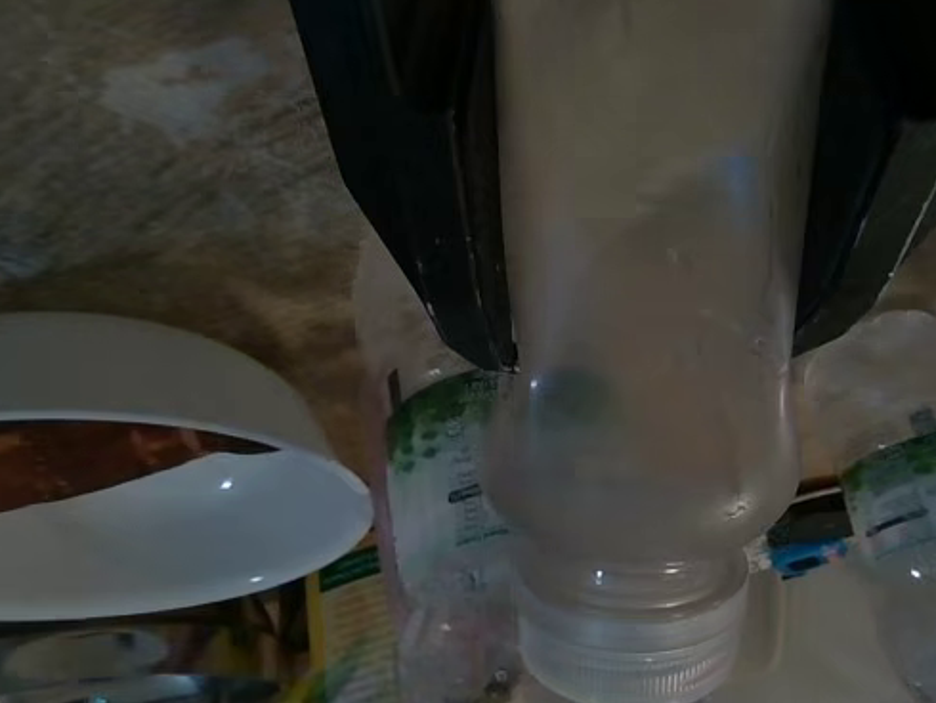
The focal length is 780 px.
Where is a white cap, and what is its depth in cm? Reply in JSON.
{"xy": [648, 650], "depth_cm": 8.9}
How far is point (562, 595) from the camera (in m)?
0.091
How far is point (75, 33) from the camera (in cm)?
14.7
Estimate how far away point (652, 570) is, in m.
0.087
